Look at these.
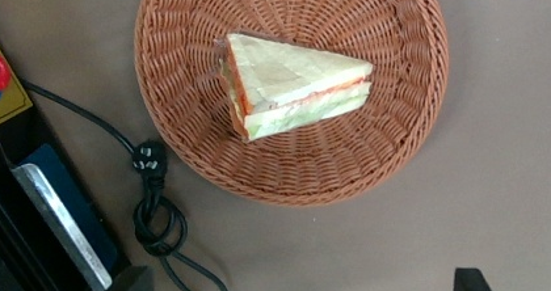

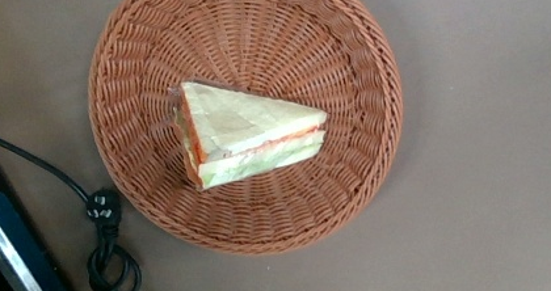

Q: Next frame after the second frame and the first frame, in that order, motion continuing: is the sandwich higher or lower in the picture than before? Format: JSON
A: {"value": "higher"}
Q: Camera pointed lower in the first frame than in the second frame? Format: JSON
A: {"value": "yes"}
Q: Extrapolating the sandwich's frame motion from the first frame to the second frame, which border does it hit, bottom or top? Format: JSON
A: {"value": "bottom"}
